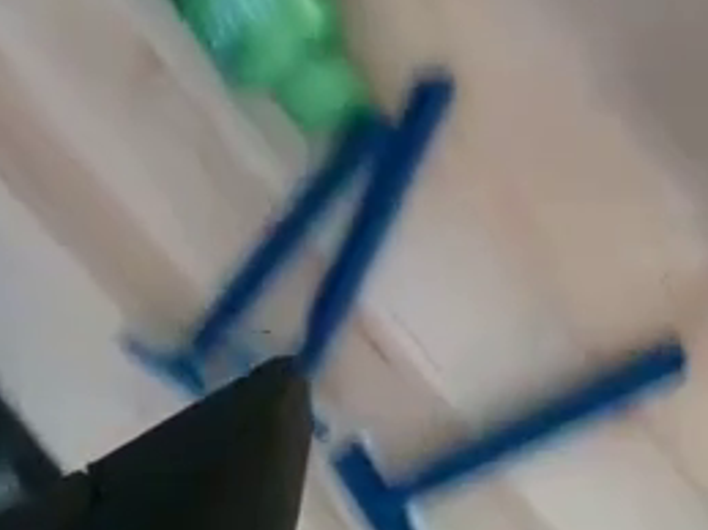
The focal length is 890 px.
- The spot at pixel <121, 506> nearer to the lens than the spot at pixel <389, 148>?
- Yes
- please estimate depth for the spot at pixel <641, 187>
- 23.3 centimetres
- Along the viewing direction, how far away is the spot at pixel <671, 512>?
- 25.3 centimetres
